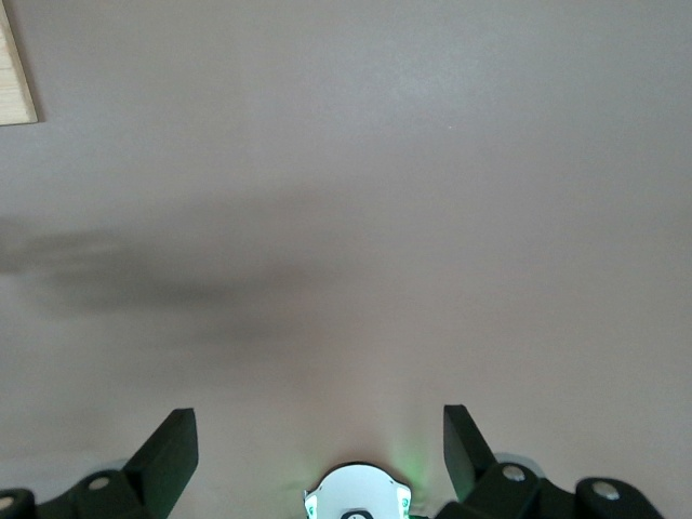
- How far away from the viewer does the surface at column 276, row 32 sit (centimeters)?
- approx. 52 cm
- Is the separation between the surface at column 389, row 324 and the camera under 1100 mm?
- yep
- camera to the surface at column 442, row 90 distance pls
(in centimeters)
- approx. 55 cm
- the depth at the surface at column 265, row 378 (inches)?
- approx. 27 in
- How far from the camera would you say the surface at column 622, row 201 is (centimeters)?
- approx. 59 cm
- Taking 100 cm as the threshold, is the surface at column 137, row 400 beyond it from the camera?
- nope
